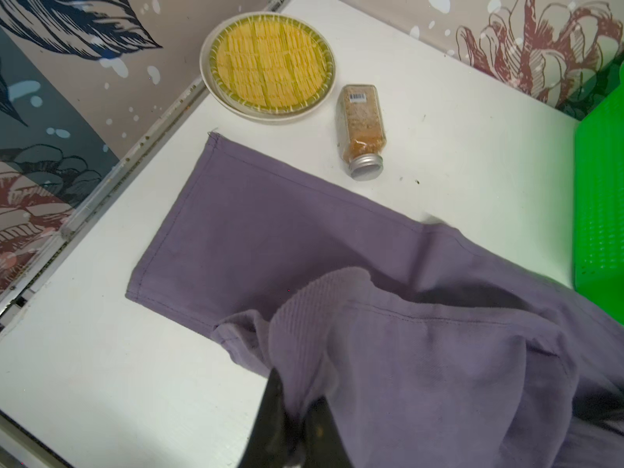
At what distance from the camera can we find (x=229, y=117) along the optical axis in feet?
1.200

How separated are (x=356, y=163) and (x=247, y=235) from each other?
158mm

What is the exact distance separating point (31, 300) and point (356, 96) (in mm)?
436

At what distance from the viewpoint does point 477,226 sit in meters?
0.376

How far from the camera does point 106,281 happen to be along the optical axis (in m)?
0.275

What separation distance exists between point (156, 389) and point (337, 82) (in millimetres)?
450

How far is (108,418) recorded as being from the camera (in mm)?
241

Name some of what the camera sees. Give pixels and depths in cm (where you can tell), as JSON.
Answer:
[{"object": "trouser leg", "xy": [323, 307]}, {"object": "flat hem", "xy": [178, 243], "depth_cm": 30.1}]

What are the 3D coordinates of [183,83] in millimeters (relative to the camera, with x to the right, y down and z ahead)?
(-213, -233, 413)

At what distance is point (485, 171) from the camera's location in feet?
1.340

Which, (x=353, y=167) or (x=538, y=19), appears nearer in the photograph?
(x=353, y=167)

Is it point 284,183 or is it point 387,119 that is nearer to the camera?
point 284,183

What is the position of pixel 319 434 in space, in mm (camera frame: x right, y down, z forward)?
(2, 46, 65)

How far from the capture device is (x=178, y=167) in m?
0.330

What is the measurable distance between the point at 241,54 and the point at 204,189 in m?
0.212

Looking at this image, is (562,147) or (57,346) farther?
(562,147)

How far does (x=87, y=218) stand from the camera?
0.339m

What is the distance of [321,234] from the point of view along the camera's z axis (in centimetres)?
33.3
